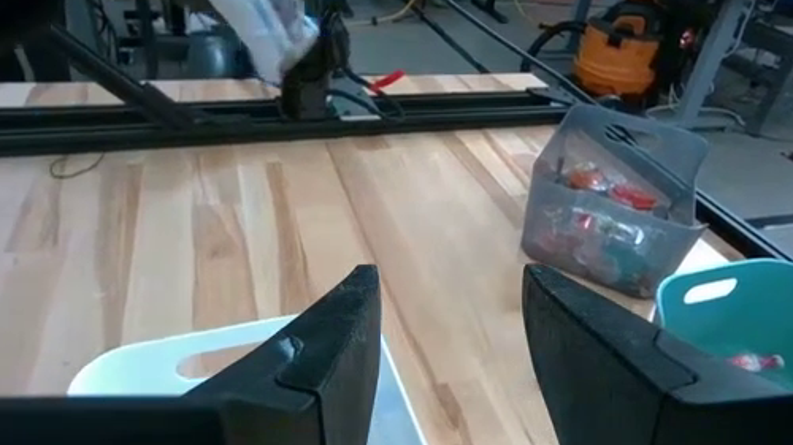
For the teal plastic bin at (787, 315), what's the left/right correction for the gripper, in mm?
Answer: 249 right
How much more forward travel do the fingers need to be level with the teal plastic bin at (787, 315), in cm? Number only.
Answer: 21.0
